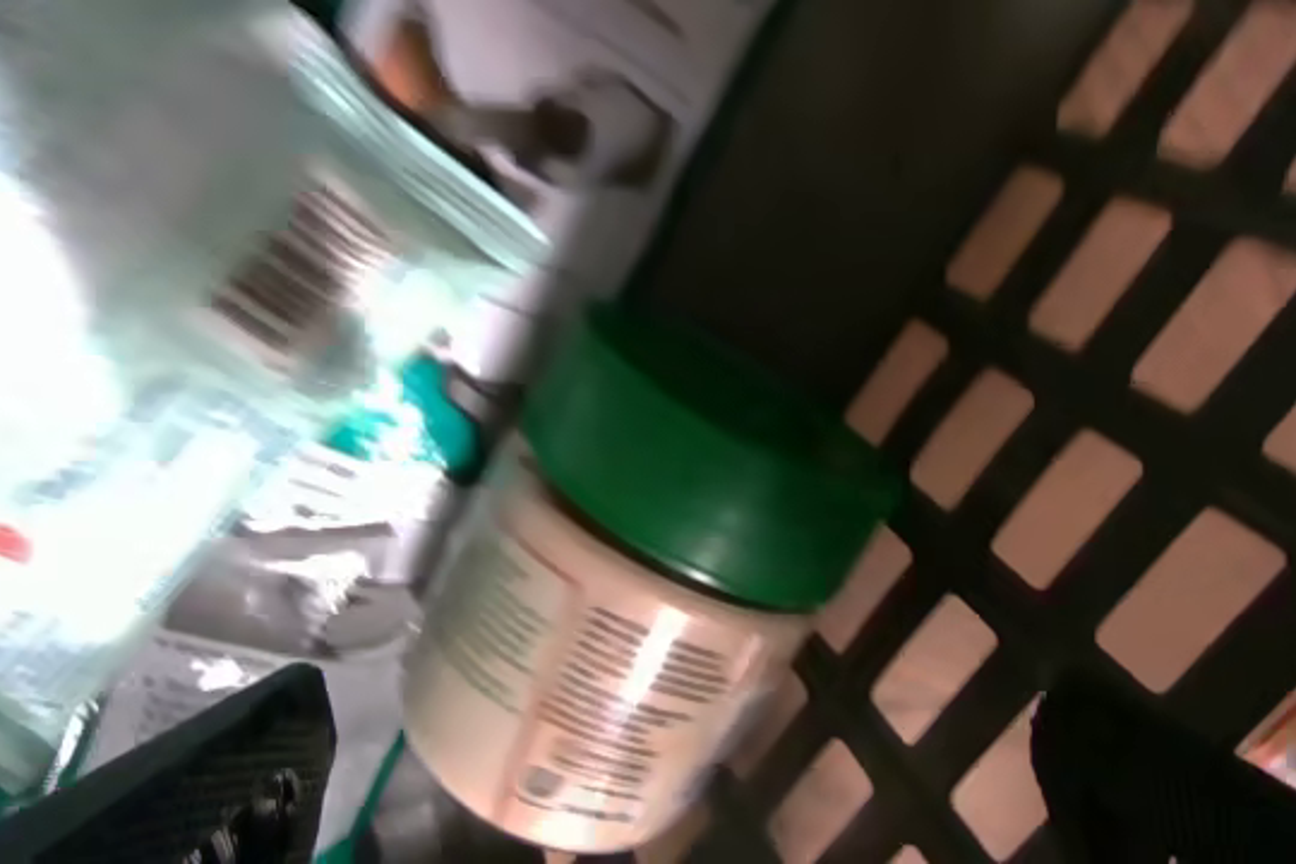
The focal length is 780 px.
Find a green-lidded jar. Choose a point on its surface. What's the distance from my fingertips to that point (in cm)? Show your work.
Where the fingertips would meet: pixel (668, 708), depth ≈ 9.5 cm
Green-lidded jar: pixel (622, 598), depth ≈ 11.7 cm
Forward = object depth - fingertip depth = 11.7 - 9.5 = 2.2 cm
Right of the fingertips ≈ -0.7 cm
Down from the fingertips ≈ -0.9 cm
Straight-line distance = sqrt(forward^2 + right^2 + down^2) = sqrt(2.2^2 + (-0.7)^2 + (-0.9)^2) = 2.5 cm
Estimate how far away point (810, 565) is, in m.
0.123
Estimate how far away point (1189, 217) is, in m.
0.121
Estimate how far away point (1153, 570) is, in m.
0.112
